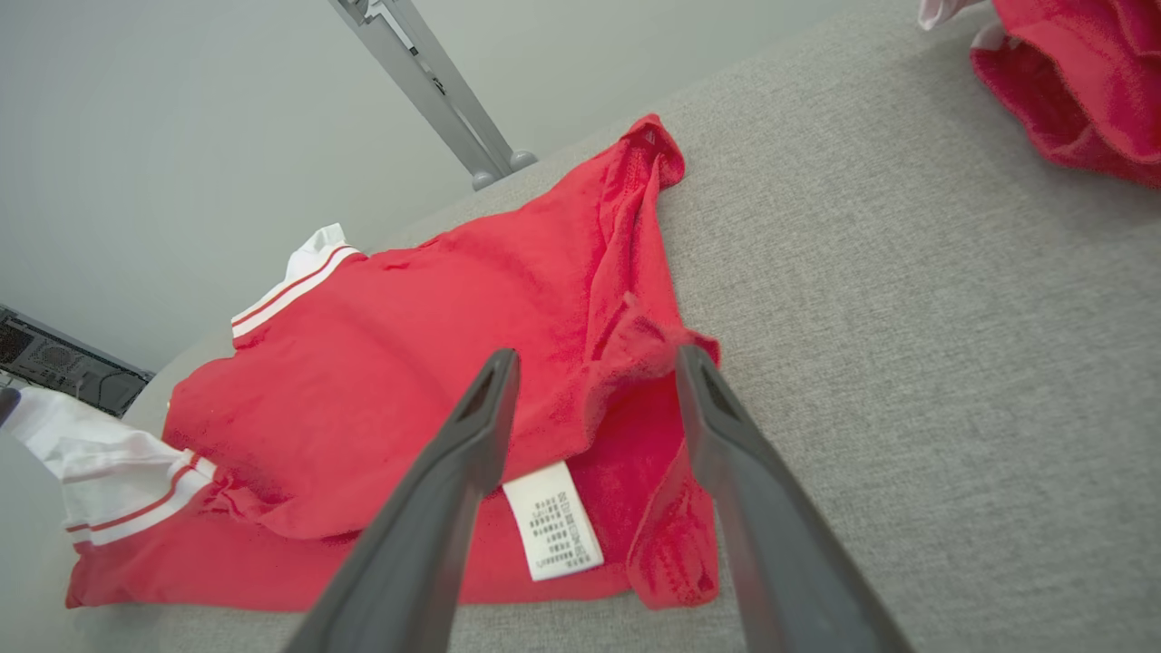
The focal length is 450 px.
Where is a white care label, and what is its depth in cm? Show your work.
Pixel: (551, 520)
Opposite edges: (535, 472), (569, 573)
Apparent size = sqrt((569 - 535)^2 + (573 - 472)^2) = 107 px
True size: about 3.3 cm
Depth = focal length * true size / apparent size = 450 * 3.3 / 107 = 13.9 cm
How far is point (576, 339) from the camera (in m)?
0.20
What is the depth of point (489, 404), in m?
0.09
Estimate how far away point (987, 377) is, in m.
0.13
